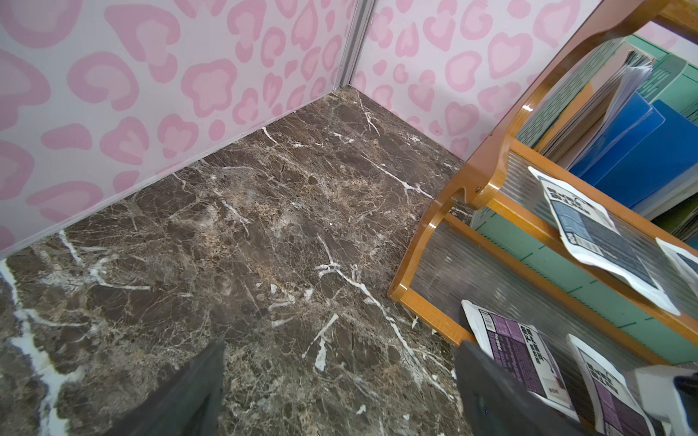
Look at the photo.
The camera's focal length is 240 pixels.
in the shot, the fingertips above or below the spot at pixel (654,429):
above
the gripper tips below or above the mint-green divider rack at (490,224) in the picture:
below
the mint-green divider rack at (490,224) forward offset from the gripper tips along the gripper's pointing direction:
27.2 cm
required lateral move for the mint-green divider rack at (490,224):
right
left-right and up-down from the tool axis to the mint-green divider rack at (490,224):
23.4 cm right; 9.3 cm down
